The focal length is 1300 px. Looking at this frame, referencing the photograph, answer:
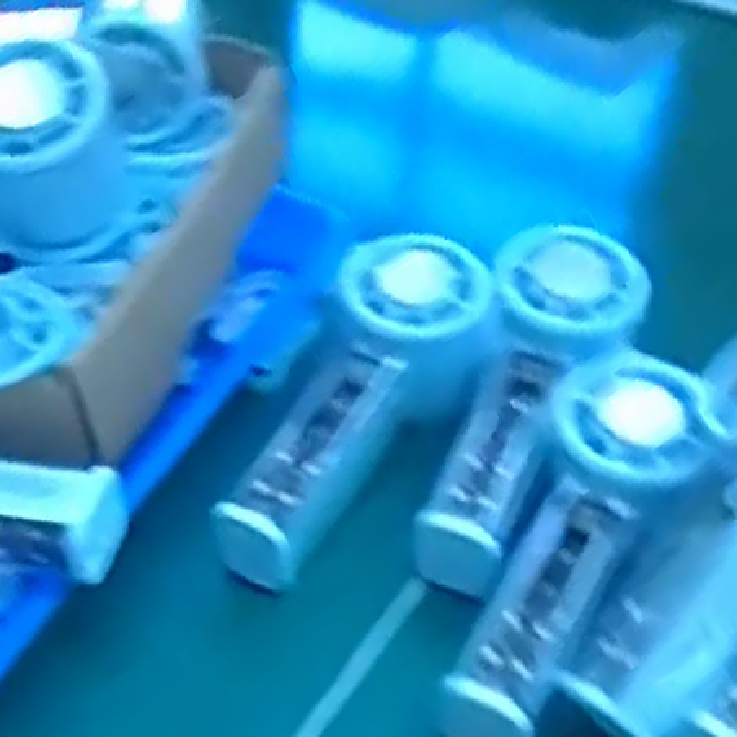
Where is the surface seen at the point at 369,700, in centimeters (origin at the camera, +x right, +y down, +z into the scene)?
(0.1, 11.9, 45.5)

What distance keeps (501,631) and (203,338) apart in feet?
0.66

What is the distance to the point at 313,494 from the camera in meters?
0.47

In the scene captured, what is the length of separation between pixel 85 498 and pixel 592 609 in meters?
0.18

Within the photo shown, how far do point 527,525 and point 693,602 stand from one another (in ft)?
0.21

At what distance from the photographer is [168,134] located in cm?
56.3

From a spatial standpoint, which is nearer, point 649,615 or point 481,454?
point 649,615

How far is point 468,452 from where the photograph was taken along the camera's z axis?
1.613 feet

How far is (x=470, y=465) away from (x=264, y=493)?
78 mm

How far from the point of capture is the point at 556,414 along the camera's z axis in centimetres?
48.3

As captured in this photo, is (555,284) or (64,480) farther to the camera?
(555,284)

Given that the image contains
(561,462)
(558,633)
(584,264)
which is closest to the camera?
(558,633)

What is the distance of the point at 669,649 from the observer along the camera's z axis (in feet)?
1.41

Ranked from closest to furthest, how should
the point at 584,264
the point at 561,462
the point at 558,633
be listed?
1. the point at 558,633
2. the point at 561,462
3. the point at 584,264

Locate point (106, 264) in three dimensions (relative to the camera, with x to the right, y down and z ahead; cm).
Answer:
(-10.2, -4.0, 50.4)

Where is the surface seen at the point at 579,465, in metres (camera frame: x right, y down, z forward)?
(0.075, 0.035, 0.466)

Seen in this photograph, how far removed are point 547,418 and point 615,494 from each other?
0.04 metres

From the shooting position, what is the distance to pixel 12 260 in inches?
19.76

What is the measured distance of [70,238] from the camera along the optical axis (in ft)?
1.68

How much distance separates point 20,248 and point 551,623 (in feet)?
0.82

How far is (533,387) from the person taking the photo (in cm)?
50.3

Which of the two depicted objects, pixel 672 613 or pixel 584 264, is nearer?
pixel 672 613

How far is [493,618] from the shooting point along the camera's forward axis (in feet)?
1.45
